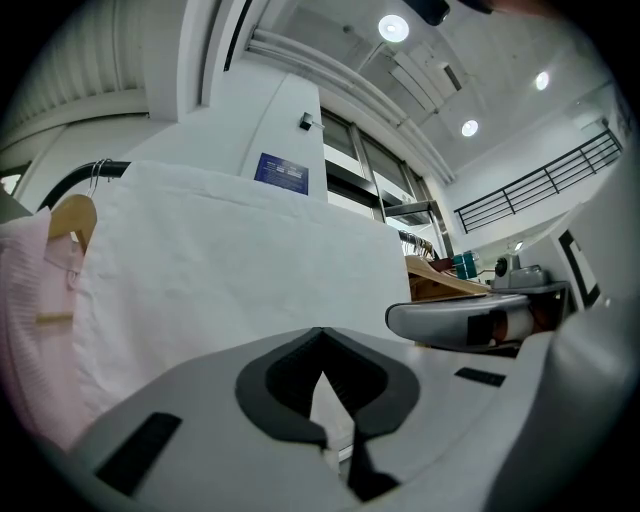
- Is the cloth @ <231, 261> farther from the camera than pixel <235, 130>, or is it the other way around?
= pixel <235, 130>
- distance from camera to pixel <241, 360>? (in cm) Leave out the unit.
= 6.1
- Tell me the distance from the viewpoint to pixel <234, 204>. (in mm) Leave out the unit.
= 171
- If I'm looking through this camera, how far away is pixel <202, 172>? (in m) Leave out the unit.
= 0.158
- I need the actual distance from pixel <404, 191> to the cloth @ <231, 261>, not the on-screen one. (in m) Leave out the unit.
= 3.516
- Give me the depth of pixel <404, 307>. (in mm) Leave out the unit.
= 100
